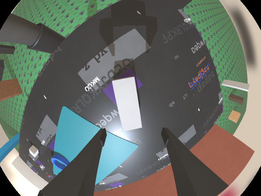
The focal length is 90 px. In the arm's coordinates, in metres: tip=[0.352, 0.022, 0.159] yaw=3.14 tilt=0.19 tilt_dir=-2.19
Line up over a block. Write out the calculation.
Block: pixel (127, 103)
Where the gripper would land: (128, 108)
Error right in the picture ≈ -0.002 m
Error up in the picture ≈ 0.011 m
Picture right, in the arm's axes = (cos(yaw), sin(yaw)) = (cos(3.14), sin(3.14)) = (-1.000, 0.002)
Picture up, in the arm's axes = (-sin(yaw), cos(yaw)) = (-0.002, -1.000)
Move = error right × picture right + error up × picture up = -0.002 × (-1.000, 0.002) + 0.011 × (-0.002, -1.000) = (0.002, -0.011) m
New position = tip + move = (0.352, 0.022) + (0.002, -0.011) = (0.354, 0.011) m
Distance to move = √(0.002² + (-0.011)²) = 0.011 m
Lined up before moving (within 0.02 m)? 0.011 < 0.02, so yes
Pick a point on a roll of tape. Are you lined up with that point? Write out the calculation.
Roll of tape: pixel (61, 159)
Where the gripper would land: (128, 108)
Error right in the picture ≈ -0.272 m
Error up in the picture ≈ -0.228 m
Picture right, in the arm's axes = (cos(yaw), sin(yaw)) = (cos(3.14), sin(3.14)) = (-1.000, 0.002)
Picture up, in the arm's axes = (-sin(yaw), cos(yaw)) = (-0.002, -1.000)
Move = error right × picture right + error up × picture up = -0.272 × (-1.000, 0.002) + (-0.228) × (-0.002, -1.000) = (0.272, 0.227) m
New position = tip + move = (0.352, 0.022) + (0.272, 0.227) = (0.624, 0.249) m
Distance to move = √(0.272² + 0.227²) = 0.354 m
Lined up (within 0.02 m)? 0.354 ≥ 0.02, so no
